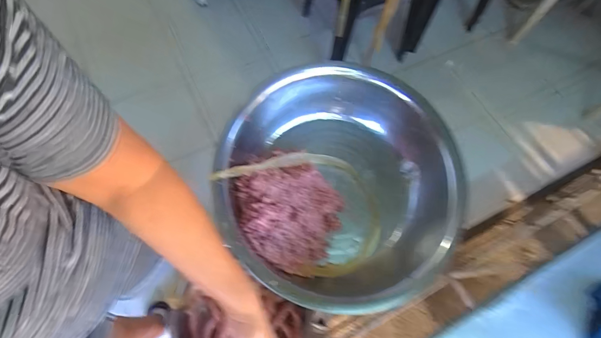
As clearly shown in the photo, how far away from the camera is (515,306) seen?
59.4cm

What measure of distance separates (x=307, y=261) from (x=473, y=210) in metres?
0.981

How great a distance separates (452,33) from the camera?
1.579m

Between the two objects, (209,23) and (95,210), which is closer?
(95,210)

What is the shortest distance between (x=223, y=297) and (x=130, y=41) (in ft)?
6.239

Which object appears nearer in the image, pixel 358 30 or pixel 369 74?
pixel 369 74

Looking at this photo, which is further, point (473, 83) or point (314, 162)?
point (473, 83)

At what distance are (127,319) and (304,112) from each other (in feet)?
2.374

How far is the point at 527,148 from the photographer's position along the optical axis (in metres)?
1.406

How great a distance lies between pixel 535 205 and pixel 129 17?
226.0cm

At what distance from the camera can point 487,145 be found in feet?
4.770

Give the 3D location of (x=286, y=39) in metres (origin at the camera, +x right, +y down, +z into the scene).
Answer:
(-0.077, -0.724, 1.825)

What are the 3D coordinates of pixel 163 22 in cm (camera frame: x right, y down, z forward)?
(-75.3, -80.7, 179.4)

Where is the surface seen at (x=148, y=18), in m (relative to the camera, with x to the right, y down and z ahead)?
(-0.840, -0.834, 1.806)

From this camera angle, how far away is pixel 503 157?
1.424 metres

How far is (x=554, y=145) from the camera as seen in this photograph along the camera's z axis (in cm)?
141.8

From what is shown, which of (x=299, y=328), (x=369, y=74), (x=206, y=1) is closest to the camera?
(x=369, y=74)

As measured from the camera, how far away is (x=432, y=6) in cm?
144.0

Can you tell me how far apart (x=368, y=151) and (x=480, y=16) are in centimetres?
130.3

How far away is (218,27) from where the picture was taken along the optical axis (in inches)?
67.02

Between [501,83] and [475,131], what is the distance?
481 millimetres

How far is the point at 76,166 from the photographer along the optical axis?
0.872 ft

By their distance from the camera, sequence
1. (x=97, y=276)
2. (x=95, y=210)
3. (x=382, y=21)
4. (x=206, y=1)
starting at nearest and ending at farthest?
(x=95, y=210), (x=97, y=276), (x=382, y=21), (x=206, y=1)
